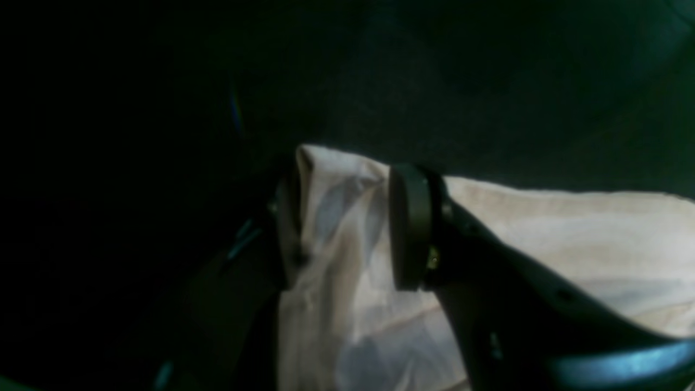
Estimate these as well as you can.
| the spot at pixel (677, 182) depth (from camera) | 0.192 m. |
| the spot at pixel (633, 153) → the spot at pixel (658, 158) length | 0.023 m. |
| 3D dist the spot at pixel (668, 60) to the spot at pixel (677, 182) | 0.079 m. |
